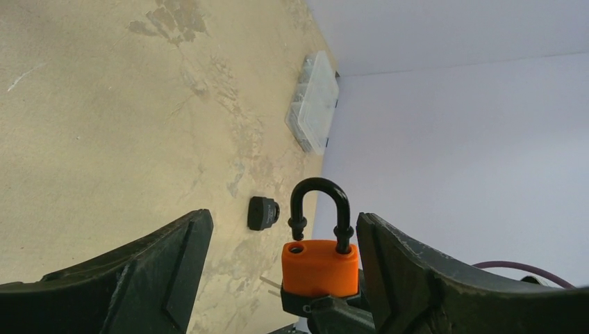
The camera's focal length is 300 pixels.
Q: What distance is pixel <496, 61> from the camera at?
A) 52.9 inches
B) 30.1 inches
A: B)
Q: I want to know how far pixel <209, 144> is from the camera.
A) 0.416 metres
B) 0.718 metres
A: A)
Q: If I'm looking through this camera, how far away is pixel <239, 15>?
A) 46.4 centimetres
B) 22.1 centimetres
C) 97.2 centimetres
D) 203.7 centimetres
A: A)
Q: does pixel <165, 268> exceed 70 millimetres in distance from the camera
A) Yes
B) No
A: A)
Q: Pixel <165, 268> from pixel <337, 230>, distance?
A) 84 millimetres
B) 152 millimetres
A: A)
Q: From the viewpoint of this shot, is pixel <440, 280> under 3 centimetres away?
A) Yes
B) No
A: B)
